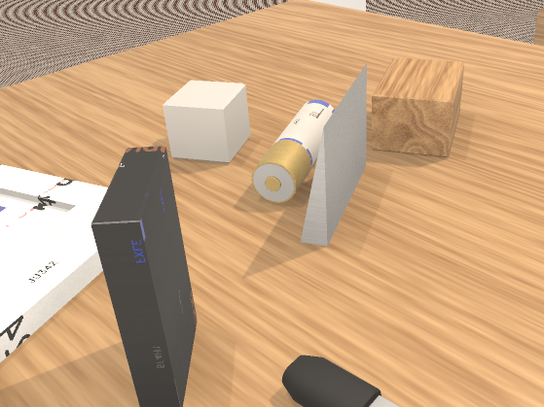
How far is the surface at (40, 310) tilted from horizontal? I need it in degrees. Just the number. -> 90
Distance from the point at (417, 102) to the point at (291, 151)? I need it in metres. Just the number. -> 0.067
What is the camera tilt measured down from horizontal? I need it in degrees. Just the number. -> 32
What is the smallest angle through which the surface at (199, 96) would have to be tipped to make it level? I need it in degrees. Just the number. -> 0
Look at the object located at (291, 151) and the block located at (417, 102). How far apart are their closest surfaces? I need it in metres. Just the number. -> 0.020
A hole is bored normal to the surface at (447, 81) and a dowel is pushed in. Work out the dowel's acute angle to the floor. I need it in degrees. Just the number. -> 90
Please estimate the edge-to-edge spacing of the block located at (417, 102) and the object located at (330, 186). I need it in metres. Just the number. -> 0.017
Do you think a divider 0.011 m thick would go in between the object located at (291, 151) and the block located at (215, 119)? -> Yes.
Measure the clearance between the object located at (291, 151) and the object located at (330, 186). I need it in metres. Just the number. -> 0.011
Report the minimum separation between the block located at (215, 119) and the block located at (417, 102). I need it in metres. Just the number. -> 0.066
